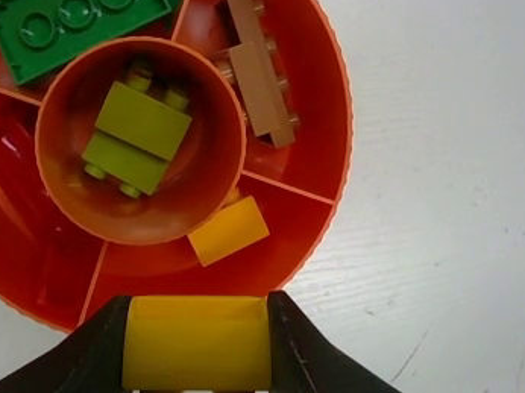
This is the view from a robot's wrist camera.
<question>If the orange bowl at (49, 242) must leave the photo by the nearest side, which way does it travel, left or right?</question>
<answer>left</answer>
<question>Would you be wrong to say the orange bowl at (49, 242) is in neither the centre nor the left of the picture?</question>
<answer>yes</answer>
